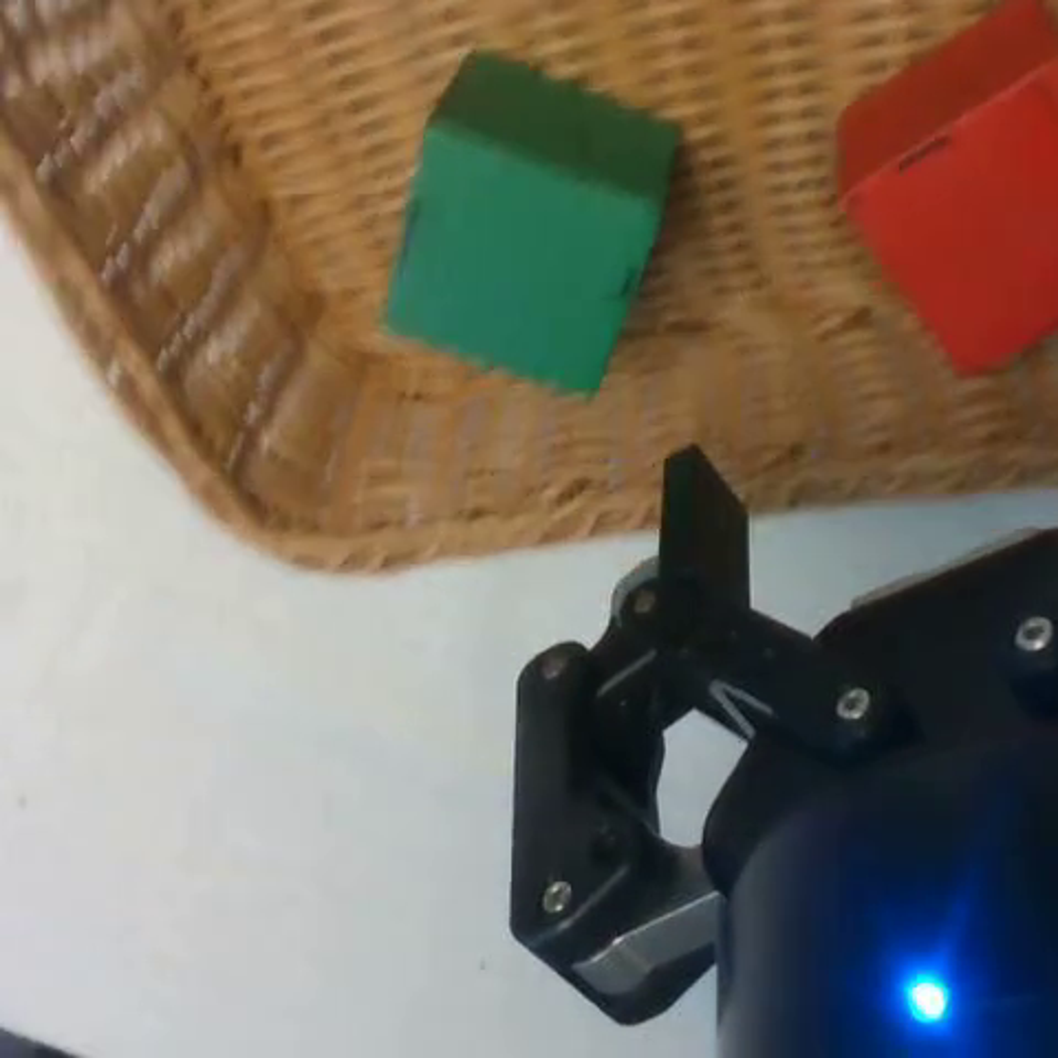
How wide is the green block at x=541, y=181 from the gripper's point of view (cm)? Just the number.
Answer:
4.9
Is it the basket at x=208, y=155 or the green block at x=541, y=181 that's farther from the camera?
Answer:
basket
